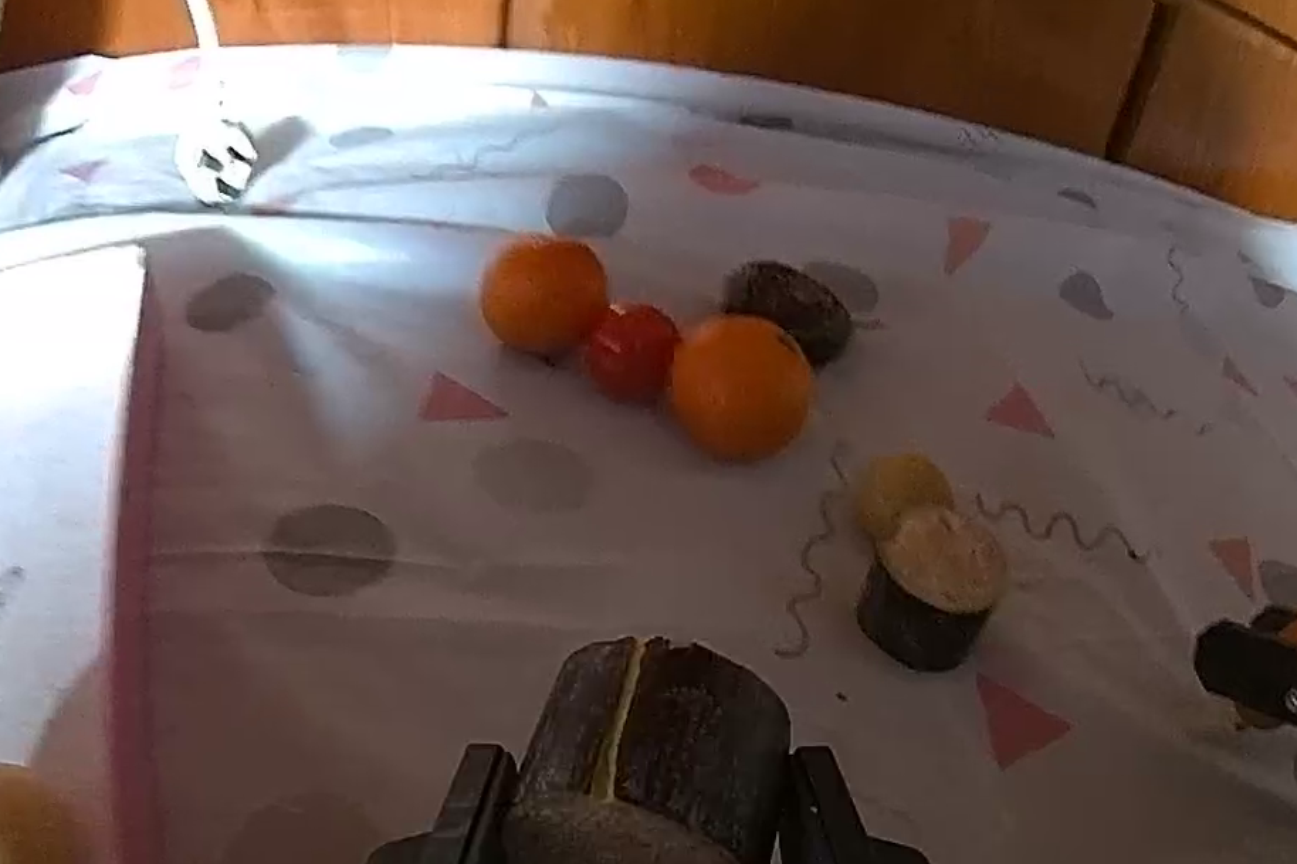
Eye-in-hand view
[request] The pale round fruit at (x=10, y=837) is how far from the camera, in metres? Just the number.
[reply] 0.111
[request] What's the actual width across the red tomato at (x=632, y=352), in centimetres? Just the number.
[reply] 2.5
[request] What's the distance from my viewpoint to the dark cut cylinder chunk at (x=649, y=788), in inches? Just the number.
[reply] 3.8
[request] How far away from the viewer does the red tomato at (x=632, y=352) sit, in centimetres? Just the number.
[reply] 23.8
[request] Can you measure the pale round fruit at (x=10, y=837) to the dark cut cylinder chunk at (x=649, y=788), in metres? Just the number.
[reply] 0.109
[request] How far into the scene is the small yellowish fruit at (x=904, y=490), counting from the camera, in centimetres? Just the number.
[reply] 21.8
